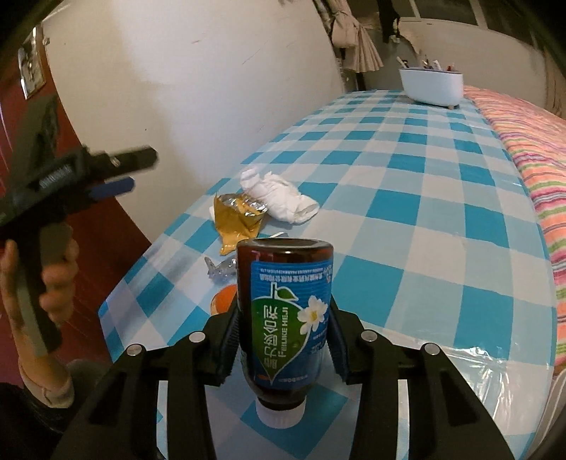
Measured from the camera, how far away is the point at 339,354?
0.075m

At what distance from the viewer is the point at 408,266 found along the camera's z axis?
0.535 feet

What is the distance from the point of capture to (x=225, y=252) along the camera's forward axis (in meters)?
0.250

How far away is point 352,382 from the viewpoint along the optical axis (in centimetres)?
6.3

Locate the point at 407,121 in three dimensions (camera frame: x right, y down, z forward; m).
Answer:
(0.288, -0.277, 0.388)

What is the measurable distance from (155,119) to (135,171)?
47.5 centimetres

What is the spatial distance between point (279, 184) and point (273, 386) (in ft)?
0.708

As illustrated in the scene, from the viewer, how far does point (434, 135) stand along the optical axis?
0.309 m

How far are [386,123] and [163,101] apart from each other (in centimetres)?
57.5

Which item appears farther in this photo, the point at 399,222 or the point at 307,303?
the point at 399,222

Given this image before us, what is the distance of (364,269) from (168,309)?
213mm

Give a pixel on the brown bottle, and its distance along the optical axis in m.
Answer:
[284,318], 0.078 m

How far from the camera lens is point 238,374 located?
14.4 cm

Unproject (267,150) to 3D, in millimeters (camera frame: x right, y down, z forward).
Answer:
(-35, -207, 469)

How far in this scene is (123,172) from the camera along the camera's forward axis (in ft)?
0.378

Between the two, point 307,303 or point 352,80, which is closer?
point 307,303

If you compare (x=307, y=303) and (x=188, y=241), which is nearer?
(x=307, y=303)

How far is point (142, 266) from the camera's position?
0.303 meters
